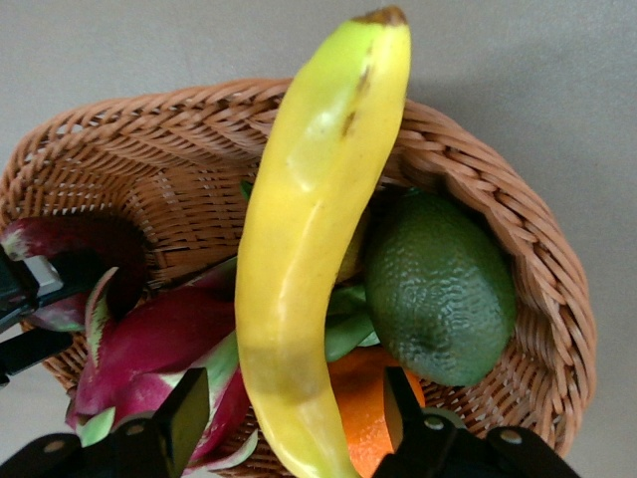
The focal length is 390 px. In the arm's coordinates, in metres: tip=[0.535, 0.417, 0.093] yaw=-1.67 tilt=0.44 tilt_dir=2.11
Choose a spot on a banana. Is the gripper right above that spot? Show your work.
Banana: at (310, 250)
Where the gripper would land: (295, 380)
Error right in the image ≈ 0.010 m
Error up in the image ≈ 0.063 m
Image right, in the arm's axes = (cos(yaw), sin(yaw)) = (cos(-1.67), sin(-1.67)) = (-0.099, -0.995)
Image up, in the arm's axes = (-sin(yaw), cos(yaw)) = (0.995, -0.099)
Move = error right * image right + error up * image up = 0.010 * (-0.099, -0.995) + 0.063 * (0.995, -0.099) = (0.062, -0.016) m
New position = tip + move = (0.535, 0.417) + (0.062, -0.016) = (0.597, 0.401) m
Distance to move = sqrt(0.062^2 + (-0.016)^2) = 0.064 m
Lined up (within 0.02 m)? 0.064 >= 0.02, so no
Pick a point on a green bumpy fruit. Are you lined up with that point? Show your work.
Green bumpy fruit: at (438, 289)
Where the gripper would land: (295, 380)
Error right in the image ≈ 0.053 m
Error up in the image ≈ 0.042 m
Image right, in the arm's axes = (cos(yaw), sin(yaw)) = (cos(-1.67), sin(-1.67)) = (-0.099, -0.995)
Image up, in the arm's axes = (-sin(yaw), cos(yaw)) = (0.995, -0.099)
Move = error right * image right + error up * image up = 0.053 * (-0.099, -0.995) + 0.042 * (0.995, -0.099) = (0.037, -0.057) m
New position = tip + move = (0.535, 0.417) + (0.037, -0.057) = (0.572, 0.360) m
Distance to move = sqrt(0.037^2 + (-0.057)^2) = 0.068 m
Lined up (within 0.02 m)? 0.068 >= 0.02, so no
